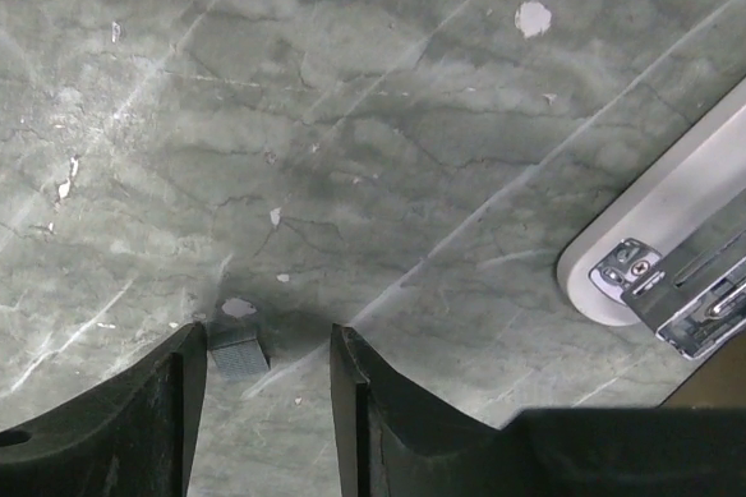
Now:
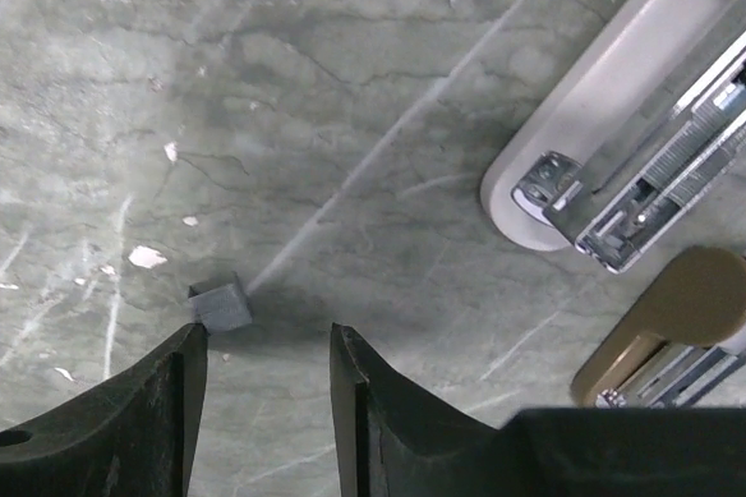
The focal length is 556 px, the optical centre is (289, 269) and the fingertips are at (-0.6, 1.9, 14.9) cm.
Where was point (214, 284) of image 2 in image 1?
[296, 335]
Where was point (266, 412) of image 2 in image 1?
[327, 452]
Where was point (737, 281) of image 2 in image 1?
out of view
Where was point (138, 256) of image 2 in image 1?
[231, 306]
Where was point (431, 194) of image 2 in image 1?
[509, 266]
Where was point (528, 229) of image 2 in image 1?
[600, 305]
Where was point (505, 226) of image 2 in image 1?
[579, 302]
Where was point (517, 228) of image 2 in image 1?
[591, 304]
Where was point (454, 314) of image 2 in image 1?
[517, 375]
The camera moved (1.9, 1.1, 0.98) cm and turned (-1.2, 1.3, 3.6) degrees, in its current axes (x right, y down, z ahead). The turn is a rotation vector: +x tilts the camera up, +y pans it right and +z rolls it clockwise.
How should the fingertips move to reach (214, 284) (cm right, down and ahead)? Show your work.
Match in image 1: (296, 335)
Lens distortion: small
Without the rotation = (296, 335) rotated by (1.2, -1.3, -3.6) degrees = (287, 323)
Shift in x = 287 - 214 = 73 px
Pixels from centre = 287 - 289 = -2 px
Depth = (focal length * move right - pixels from centre * move ahead) / shift = (556 * 1.9 - (-2) * 0.98) / 73 = (1056.4 - (-1.96)) / 73 = 1058.36 / 73 = 14.5 cm
Right of the camera = (x - centre x) * depth / focal length = (214 - 289) * 14.5 / 556 = -2.0 cm
Down from the camera = (y - centre y) * depth / focal length = (284 - 269) * 14.5 / 556 = 0.4 cm
Offset = (right, down, depth) - fingertips = (-2.0, 0.4, 14.5) - (-0.6, 1.9, 14.9) = (-1.4, -1.5, -0.4) cm
Between the fingers? maybe
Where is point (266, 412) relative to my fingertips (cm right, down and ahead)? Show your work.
Match in image 1: (327, 452)
Lens distortion: small
Without the rotation = (327, 452) rotated by (1.2, -1.3, -3.6) degrees = (325, 437)
Shift in x = 325 - 266 = 59 px
Pixels from centre = 325 - 289 = 36 px
Depth = (focal length * move right - pixels from centre * move ahead) / shift = (556 * 1.9 - 36 * 0.98) / 59 = (1056.4 - 35.28) / 59 = 1021.12 / 59 = 17.3 cm
Right of the camera = (x - centre x) * depth / focal length = (266 - 289) * 17.3 / 556 = -0.7 cm
Down from the camera = (y - centre y) * depth / focal length = (412 - 269) * 17.3 / 556 = 4.4 cm
Offset = (right, down, depth) - fingertips = (-0.7, 4.4, 17.3) - (-0.6, 1.9, 14.9) = (-0.1, 2.5, 2.4) cm
Between the fingers? no
